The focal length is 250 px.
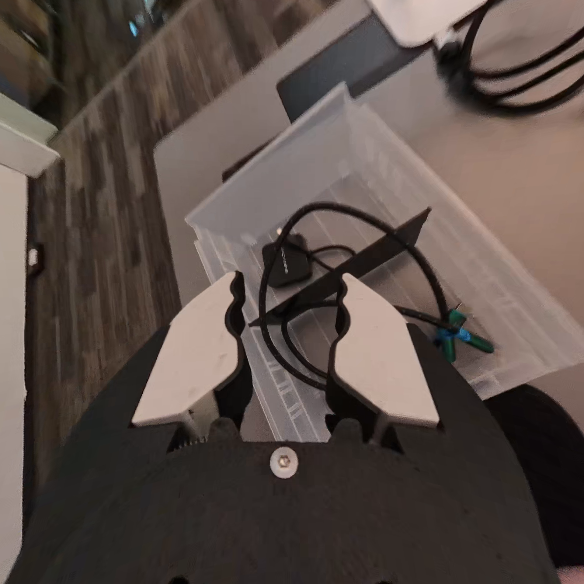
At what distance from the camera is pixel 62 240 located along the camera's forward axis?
6.563ft

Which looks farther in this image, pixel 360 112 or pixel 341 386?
pixel 360 112

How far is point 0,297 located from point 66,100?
6.638ft

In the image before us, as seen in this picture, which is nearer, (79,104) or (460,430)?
(460,430)

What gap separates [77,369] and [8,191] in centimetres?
186.9

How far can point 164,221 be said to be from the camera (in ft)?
5.060

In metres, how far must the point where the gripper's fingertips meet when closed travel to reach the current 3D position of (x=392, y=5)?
0.448

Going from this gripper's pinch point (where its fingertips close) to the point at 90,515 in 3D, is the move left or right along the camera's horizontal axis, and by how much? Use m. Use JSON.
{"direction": "left", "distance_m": 0.036}

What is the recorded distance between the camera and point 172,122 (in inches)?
66.18

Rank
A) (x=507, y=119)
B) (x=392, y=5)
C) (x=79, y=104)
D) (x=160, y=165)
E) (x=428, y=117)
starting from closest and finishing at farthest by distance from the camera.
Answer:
(x=507, y=119) < (x=428, y=117) < (x=392, y=5) < (x=160, y=165) < (x=79, y=104)

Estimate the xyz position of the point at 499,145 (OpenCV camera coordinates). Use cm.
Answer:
(22.1, -15.6, 26.1)

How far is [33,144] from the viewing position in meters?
2.155

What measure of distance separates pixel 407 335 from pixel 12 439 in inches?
103.19

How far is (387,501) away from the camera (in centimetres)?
4.5

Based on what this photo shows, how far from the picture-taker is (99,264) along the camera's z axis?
1.741 m

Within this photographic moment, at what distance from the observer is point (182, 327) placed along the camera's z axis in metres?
0.090

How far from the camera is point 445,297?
257 mm

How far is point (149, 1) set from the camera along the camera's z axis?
188.0cm

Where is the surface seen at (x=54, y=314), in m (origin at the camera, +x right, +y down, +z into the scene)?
(-1.797, 0.169, 1.857)

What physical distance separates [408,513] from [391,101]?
0.410 m

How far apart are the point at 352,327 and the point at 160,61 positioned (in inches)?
107.32

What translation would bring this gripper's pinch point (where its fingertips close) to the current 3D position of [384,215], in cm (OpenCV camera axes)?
(11.2, -8.3, 15.1)

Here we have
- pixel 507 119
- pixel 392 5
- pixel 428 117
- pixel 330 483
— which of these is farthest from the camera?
pixel 392 5

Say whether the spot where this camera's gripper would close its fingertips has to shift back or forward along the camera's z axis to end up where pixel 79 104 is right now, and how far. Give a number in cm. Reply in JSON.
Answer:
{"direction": "forward", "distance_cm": 216.0}

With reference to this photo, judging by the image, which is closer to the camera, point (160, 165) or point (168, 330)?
point (168, 330)

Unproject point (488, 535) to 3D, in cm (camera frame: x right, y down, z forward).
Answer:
(3.3, 4.1, 4.1)

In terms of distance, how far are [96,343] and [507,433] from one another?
6.659ft
